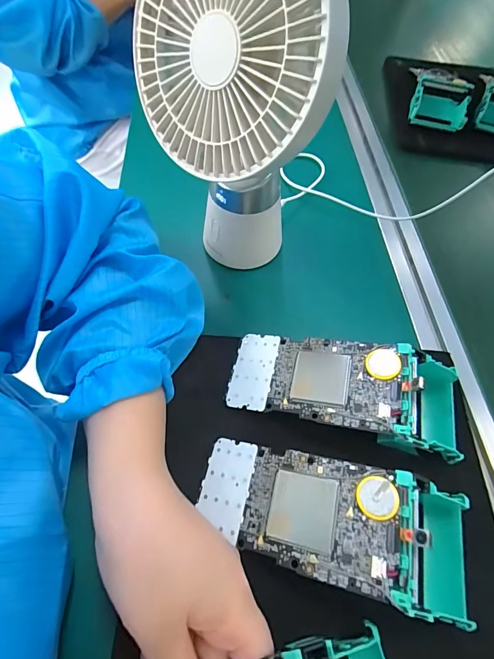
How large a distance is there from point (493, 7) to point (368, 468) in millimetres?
1533

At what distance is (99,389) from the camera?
0.740 ft

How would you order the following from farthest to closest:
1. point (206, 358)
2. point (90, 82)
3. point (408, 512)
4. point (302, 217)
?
1. point (90, 82)
2. point (302, 217)
3. point (206, 358)
4. point (408, 512)

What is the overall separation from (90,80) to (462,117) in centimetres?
64.7

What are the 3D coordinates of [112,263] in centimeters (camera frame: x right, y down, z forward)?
(-9.7, -4.8, 26.3)

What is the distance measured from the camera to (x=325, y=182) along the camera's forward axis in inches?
18.75

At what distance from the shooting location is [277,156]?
21.3 centimetres

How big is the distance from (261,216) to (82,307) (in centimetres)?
16.5

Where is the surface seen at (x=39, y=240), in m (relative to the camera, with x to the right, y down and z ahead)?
(-0.131, -0.057, 0.229)

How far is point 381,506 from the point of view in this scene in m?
0.231

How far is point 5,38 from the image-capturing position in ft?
1.745

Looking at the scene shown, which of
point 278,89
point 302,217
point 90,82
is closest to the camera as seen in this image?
point 278,89

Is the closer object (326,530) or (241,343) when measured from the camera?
(326,530)

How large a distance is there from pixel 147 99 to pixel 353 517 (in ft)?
1.007

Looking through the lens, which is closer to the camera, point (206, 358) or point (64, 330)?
point (64, 330)

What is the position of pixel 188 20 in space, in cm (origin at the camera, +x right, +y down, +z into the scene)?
(-3.4, -18.1, 20.5)

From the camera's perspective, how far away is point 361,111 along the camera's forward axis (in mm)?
357

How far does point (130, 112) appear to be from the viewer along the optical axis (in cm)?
74.8

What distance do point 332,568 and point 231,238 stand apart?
0.854 feet

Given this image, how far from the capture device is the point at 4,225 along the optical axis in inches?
8.07

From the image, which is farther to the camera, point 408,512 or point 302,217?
point 302,217

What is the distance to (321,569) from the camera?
0.225m

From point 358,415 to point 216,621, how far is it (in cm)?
14.5
